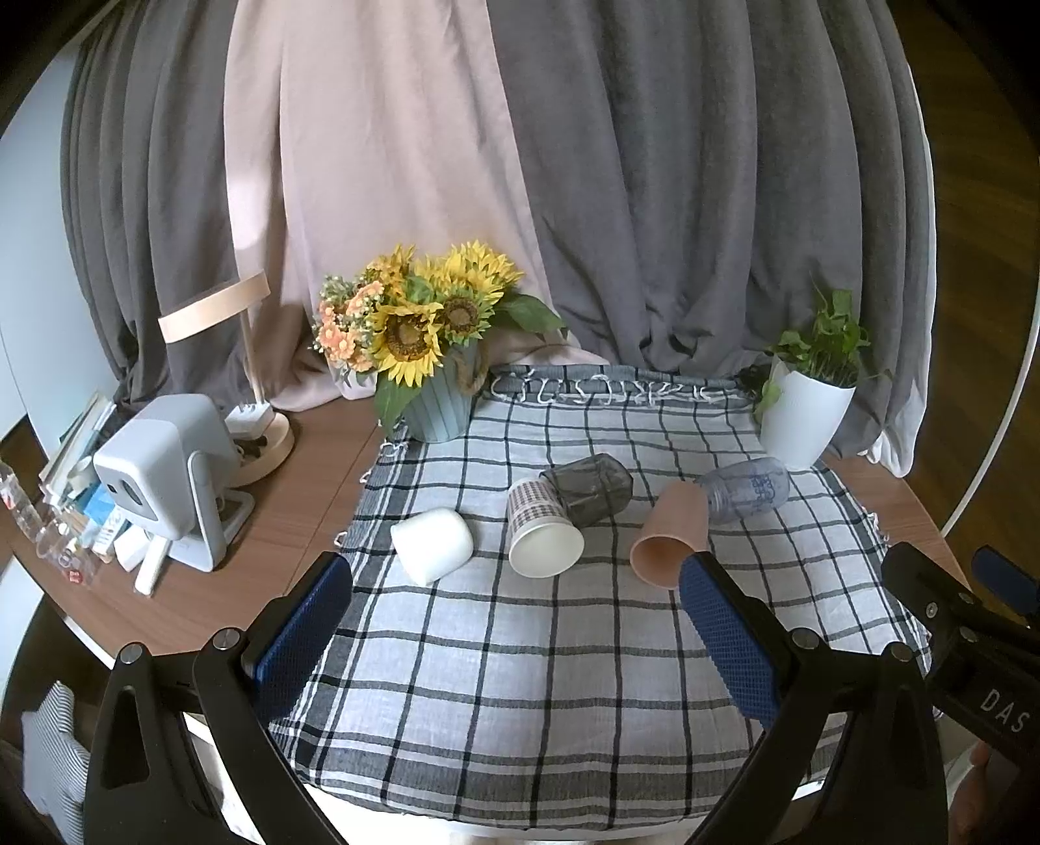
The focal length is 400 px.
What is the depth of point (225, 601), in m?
0.345
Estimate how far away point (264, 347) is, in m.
0.628
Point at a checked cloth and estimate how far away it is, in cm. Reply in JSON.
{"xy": [489, 697], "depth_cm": 28.6}
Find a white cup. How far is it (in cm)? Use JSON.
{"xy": [543, 541], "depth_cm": 36.5}
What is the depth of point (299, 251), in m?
0.524
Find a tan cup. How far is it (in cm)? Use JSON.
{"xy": [673, 532], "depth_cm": 33.9}
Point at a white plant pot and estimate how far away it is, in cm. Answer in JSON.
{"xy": [803, 420], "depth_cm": 45.2}
